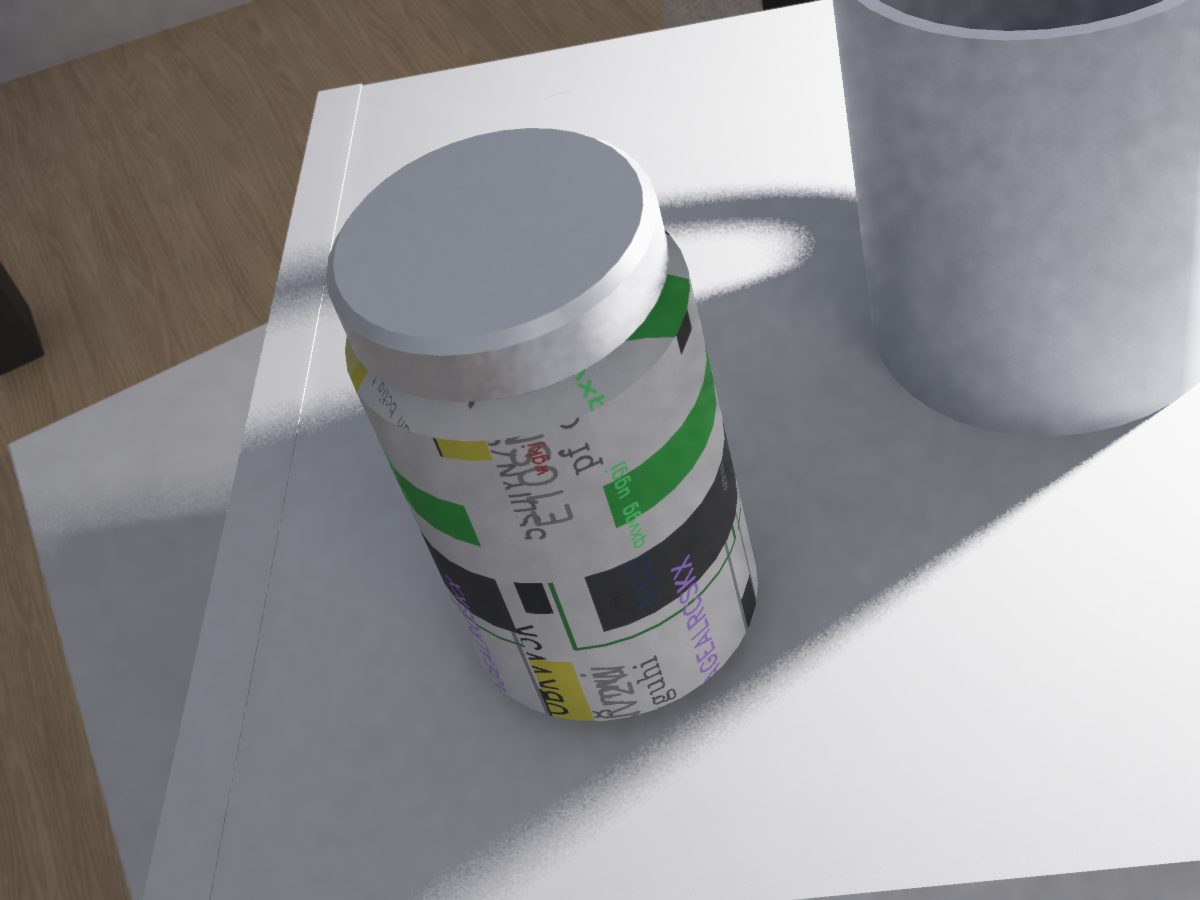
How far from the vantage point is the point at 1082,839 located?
0.30 meters

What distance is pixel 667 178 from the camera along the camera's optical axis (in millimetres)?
463

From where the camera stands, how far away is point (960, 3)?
0.38m

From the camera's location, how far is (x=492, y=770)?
0.34m

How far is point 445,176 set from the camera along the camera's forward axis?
0.29 m

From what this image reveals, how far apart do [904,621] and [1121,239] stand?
3.59 inches

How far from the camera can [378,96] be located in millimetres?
526

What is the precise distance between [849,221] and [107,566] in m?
0.76

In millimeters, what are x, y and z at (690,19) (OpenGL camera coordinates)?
(90, 426, -1572)

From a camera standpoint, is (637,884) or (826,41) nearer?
(637,884)

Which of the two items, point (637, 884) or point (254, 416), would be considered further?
point (254, 416)

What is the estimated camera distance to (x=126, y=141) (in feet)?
9.21

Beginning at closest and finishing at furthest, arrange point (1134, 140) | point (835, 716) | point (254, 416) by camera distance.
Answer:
point (1134, 140) → point (835, 716) → point (254, 416)

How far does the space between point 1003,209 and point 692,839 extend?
14.1 cm

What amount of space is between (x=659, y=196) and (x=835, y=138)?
5.4 centimetres

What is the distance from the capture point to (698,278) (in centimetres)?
43.0

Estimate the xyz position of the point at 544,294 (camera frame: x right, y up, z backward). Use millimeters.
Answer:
(-9, 26, -263)
